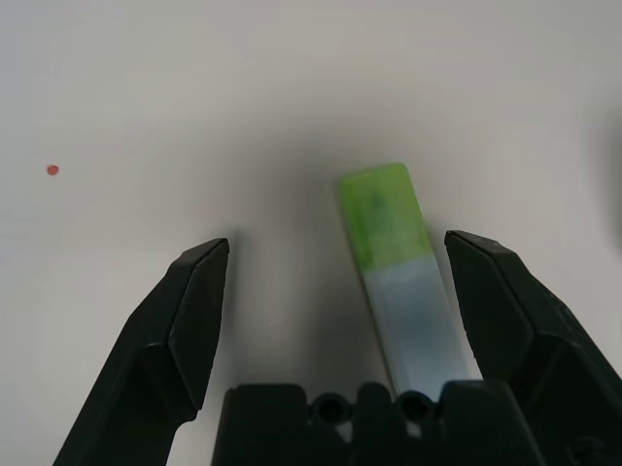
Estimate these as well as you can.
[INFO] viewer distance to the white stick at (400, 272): 13.8 cm
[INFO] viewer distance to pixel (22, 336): 14.0 cm
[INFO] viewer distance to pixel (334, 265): 14.7 cm
